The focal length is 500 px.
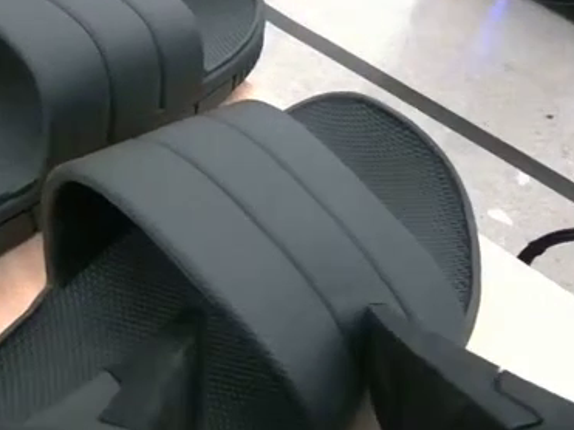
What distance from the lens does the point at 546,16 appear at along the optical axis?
1.874 meters

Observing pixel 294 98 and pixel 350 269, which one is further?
pixel 294 98

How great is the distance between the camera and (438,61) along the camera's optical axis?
166.6 centimetres

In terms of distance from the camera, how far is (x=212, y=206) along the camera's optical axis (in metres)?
0.106

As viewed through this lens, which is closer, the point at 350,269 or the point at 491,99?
the point at 350,269

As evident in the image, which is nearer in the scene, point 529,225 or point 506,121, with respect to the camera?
point 529,225

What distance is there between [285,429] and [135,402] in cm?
7.1

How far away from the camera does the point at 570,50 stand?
1.778 meters

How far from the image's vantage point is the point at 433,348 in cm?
8.4

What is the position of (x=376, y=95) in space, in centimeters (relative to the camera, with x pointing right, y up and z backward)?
(26.0, 35.3, -154.0)

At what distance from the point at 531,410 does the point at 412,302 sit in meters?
0.053

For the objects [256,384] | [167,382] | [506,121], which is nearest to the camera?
[167,382]

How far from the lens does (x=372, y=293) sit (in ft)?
0.365

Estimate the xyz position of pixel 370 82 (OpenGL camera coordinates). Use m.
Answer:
(0.246, 0.398, -1.568)

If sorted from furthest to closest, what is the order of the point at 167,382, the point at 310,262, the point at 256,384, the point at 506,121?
the point at 506,121 → the point at 256,384 → the point at 310,262 → the point at 167,382

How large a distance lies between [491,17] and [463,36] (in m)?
0.162

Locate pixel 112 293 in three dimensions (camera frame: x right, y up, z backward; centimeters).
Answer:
(-5.3, -2.4, -14.6)

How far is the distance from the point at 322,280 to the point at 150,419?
54mm

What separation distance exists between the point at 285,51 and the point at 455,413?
1626mm

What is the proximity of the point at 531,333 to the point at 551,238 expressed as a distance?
3.440 feet

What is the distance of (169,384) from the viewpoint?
69 mm

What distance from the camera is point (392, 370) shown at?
0.090 meters

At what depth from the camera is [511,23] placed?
1828mm
